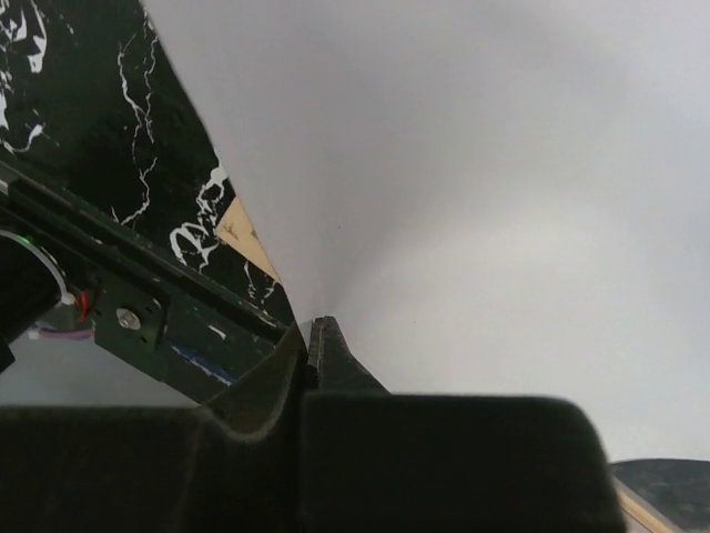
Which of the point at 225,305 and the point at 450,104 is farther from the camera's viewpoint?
the point at 225,305

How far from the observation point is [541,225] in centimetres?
20.3

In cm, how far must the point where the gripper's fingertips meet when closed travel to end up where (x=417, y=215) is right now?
9.2

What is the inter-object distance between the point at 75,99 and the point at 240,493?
24.9 cm

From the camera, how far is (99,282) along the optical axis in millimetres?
324

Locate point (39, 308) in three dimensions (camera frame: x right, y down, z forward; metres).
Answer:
(-0.208, 0.027, 0.307)

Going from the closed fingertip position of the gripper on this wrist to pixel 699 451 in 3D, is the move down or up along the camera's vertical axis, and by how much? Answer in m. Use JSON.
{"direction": "down", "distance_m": 0.070}

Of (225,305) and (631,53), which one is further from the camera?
(225,305)

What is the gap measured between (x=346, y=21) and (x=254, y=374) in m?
0.14

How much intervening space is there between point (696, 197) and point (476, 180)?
0.252 ft

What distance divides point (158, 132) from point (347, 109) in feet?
0.32

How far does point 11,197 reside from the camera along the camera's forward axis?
0.31m

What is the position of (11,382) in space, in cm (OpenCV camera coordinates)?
(-38.7, 13.1, 52.2)

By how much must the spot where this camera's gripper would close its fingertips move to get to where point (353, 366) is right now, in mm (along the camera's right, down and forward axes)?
(13, 1, -50)

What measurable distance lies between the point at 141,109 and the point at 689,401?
0.944 feet

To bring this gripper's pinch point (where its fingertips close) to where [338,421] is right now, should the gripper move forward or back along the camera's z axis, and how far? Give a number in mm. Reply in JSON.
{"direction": "back", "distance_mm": 116}

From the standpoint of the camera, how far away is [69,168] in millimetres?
269

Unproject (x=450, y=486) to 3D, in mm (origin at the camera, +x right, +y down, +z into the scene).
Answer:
(6, 14, 30)

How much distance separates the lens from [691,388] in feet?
0.71

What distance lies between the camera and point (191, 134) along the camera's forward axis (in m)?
0.23

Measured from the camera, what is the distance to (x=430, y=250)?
22.7cm

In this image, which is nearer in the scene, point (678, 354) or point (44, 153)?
point (678, 354)

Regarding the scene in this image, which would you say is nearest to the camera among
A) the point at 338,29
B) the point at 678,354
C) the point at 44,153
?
the point at 338,29

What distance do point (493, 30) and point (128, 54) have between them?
15.5 cm

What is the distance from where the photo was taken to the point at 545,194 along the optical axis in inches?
7.67

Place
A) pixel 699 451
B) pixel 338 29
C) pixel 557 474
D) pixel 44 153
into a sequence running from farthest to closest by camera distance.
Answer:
pixel 44 153
pixel 699 451
pixel 338 29
pixel 557 474

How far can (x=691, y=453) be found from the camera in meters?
0.24
